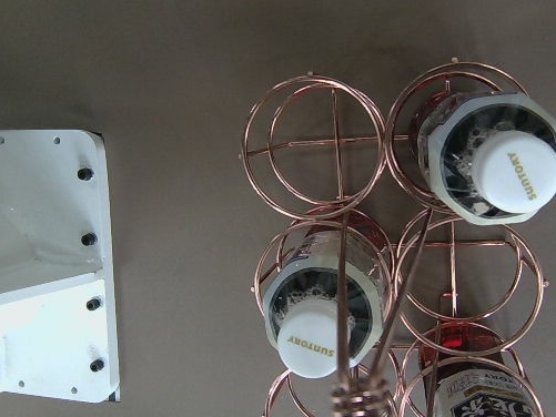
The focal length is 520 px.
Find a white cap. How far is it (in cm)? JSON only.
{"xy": [516, 170], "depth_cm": 19.5}
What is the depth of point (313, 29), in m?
0.42
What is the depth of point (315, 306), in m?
0.22
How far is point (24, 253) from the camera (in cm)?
47.2
